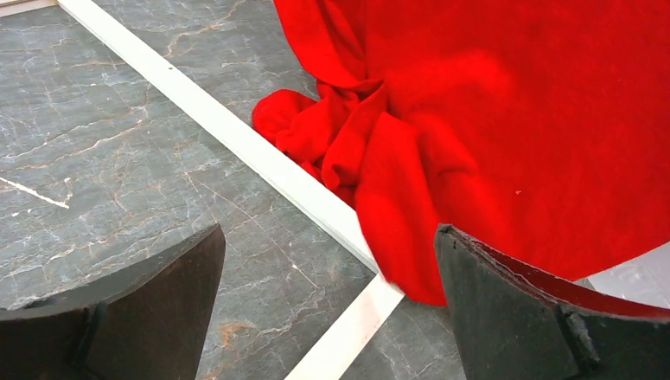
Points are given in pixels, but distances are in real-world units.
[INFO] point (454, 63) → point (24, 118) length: 31.8 cm
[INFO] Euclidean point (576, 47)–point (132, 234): 29.1 cm
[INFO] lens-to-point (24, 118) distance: 27.2 cm
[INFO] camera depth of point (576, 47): 21.9 cm
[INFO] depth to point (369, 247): 23.9 cm
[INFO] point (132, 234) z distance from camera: 23.3 cm
